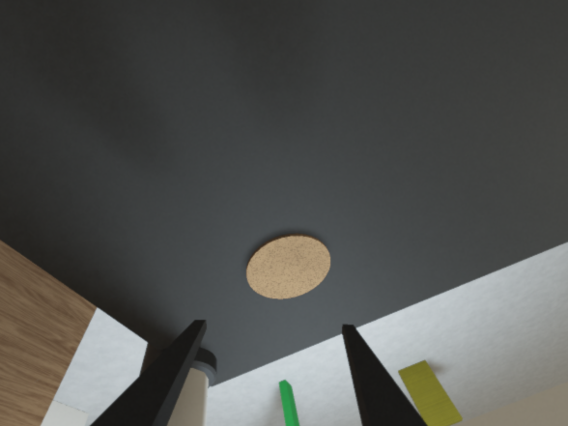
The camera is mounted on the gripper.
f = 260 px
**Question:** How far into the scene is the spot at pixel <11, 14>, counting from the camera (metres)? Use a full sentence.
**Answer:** The z-distance from the camera to the spot at pixel <11, 14> is 0.132m.

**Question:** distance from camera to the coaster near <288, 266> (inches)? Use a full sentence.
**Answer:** The z-distance from the camera to the coaster near <288, 266> is 10.3in.

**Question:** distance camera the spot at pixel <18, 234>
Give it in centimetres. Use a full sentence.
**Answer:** The distance from the camera to the spot at pixel <18, 234> is 19.4cm.

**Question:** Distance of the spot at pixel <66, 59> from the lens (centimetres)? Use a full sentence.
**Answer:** In camera coordinates, the spot at pixel <66, 59> has a depth of 14.5cm.

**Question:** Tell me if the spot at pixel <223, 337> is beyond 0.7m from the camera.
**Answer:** nope

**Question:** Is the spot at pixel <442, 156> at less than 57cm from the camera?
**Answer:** yep

